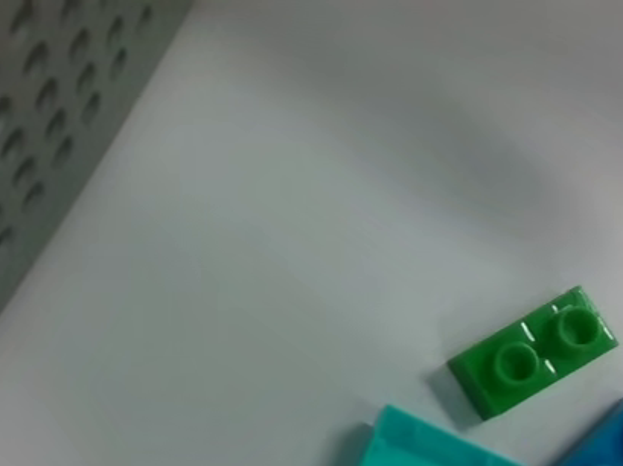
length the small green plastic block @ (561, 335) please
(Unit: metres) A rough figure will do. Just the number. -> 0.03
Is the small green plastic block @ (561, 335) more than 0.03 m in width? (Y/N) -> N
